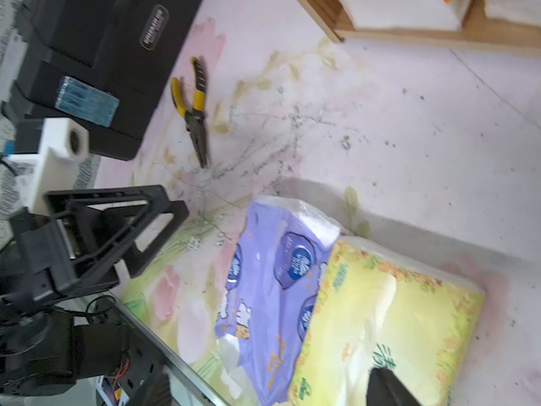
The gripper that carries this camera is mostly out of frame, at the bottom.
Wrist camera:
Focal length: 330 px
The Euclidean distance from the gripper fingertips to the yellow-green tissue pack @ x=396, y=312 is 13.5 centimetres.
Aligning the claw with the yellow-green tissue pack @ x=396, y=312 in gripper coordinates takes 7.9 centimetres right and 6.0 centimetres down.
